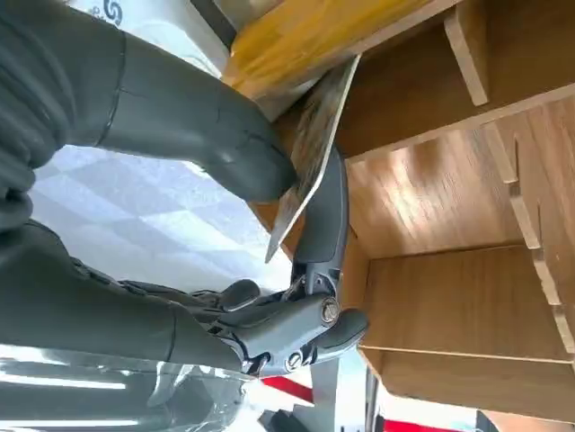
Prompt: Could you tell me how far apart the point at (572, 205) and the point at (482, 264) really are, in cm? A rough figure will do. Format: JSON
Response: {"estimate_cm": 5}

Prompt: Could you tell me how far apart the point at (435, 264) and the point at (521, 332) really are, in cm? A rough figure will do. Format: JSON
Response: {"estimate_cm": 5}

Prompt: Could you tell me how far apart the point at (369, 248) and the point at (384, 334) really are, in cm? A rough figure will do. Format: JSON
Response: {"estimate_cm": 5}

